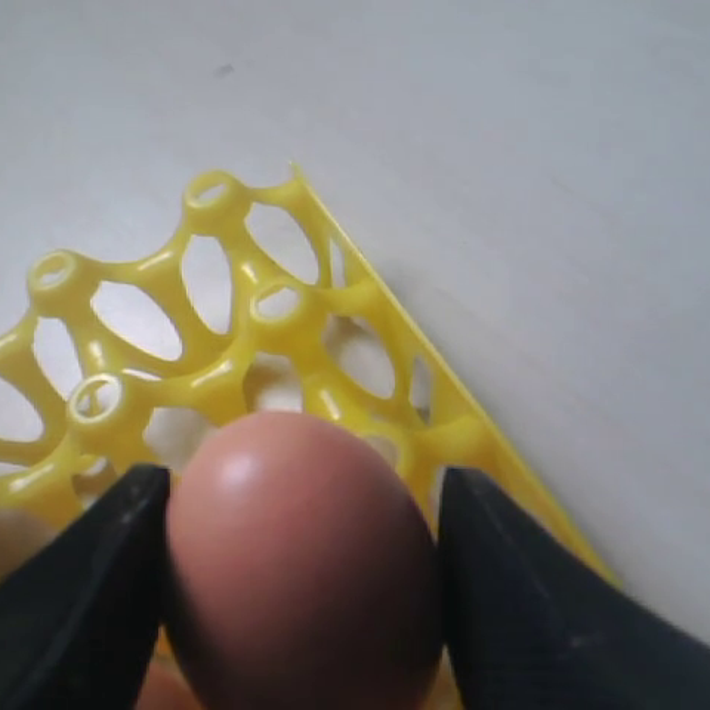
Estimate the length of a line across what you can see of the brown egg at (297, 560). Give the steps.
Actual size: about 3.9 cm
Edge pixels: (170, 560), (435, 560)
Size in the image = 435 - 170 = 265 px
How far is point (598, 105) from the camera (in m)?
0.24
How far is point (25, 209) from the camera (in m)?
0.29
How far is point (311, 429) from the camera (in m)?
0.11
